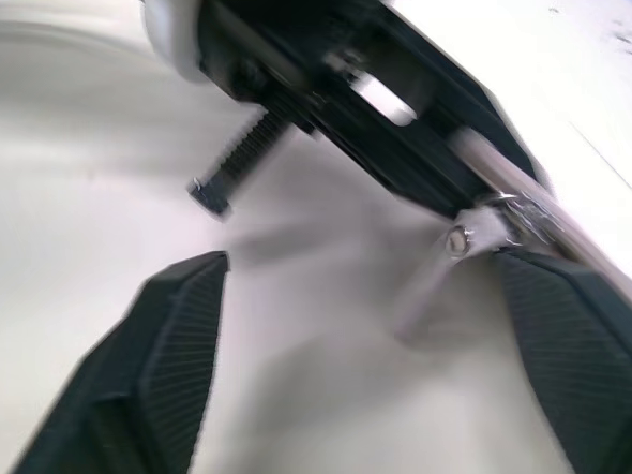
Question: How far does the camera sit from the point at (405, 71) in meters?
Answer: 0.123 m.

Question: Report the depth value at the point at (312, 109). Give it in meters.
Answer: 0.126 m.

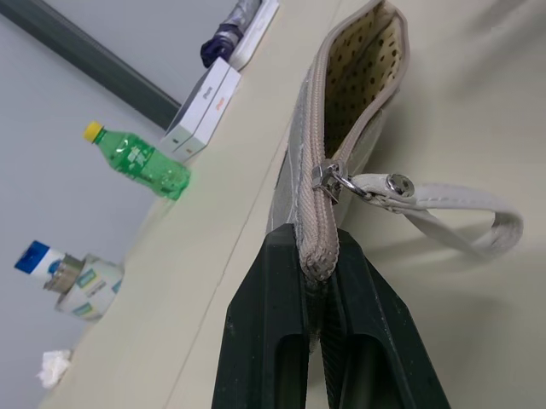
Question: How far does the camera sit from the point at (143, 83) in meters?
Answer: 0.874 m.

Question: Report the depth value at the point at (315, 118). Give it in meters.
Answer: 0.099 m.

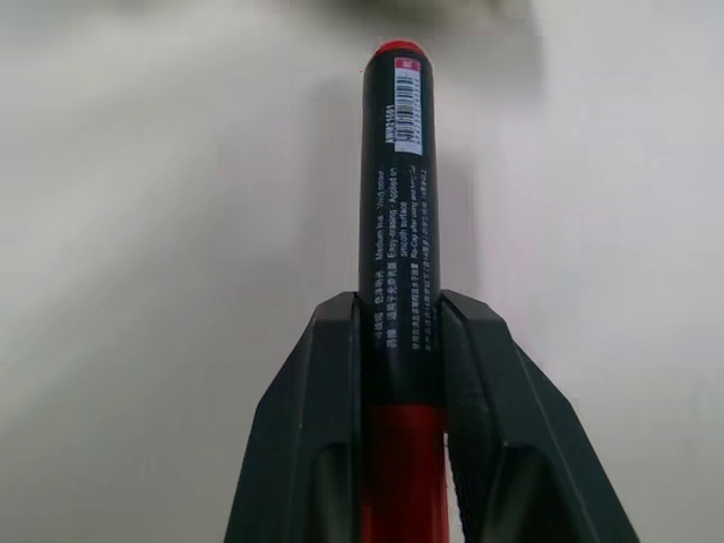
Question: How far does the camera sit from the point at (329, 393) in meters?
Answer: 0.064 m.

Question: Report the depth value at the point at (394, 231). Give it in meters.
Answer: 0.090 m.

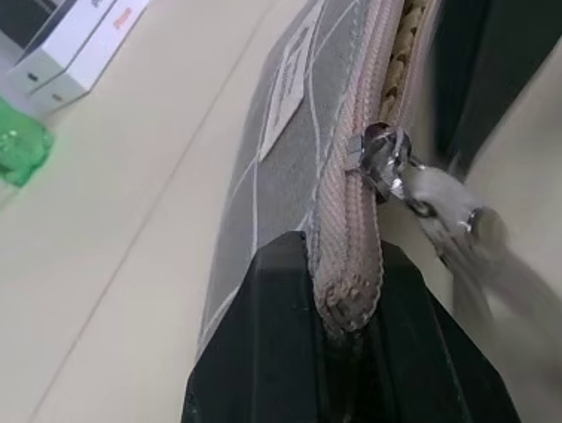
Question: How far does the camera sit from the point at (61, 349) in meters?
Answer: 0.269 m.

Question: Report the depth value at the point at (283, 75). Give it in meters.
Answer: 0.155 m.

